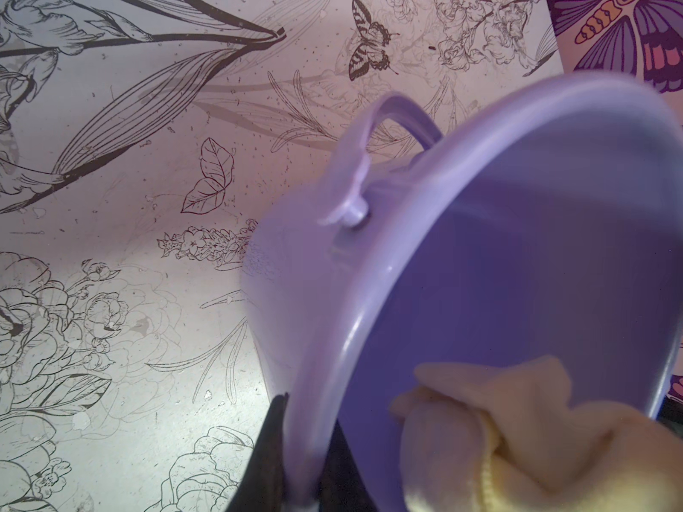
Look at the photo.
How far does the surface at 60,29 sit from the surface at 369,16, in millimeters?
292 millimeters
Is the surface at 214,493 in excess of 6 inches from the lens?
yes
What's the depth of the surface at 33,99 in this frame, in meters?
0.177 meters
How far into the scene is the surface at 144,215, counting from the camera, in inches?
8.3 inches
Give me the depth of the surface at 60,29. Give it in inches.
7.3 inches
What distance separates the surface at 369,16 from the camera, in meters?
0.324 meters
